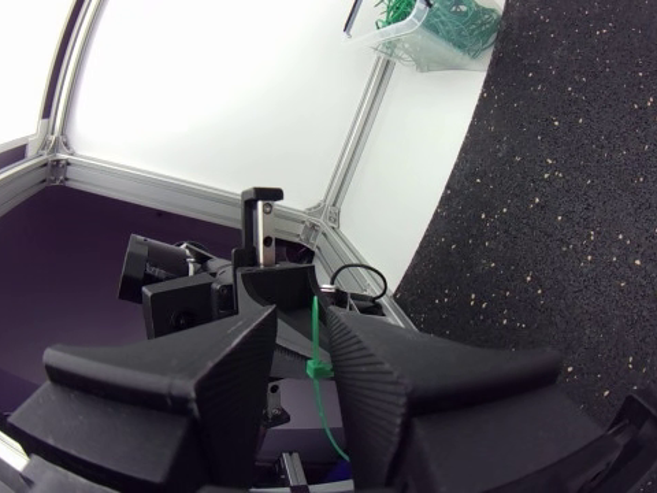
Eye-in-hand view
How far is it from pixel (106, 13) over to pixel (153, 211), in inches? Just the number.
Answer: 97.1
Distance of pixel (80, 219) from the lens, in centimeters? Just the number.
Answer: 208.7
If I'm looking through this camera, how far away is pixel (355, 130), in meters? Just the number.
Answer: 0.739
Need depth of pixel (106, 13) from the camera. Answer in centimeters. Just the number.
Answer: 43.0
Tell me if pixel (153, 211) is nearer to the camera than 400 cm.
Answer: yes
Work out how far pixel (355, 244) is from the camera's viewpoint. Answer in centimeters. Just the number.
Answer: 70.2
